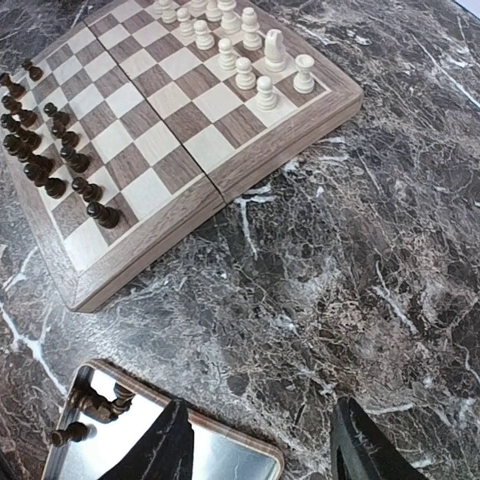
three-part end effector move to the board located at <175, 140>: 2.6 inches left, 1.9 inches up, 7.7 inches forward
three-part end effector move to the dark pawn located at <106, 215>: 4.3 inches left, 0.3 inches up, 5.8 inches forward
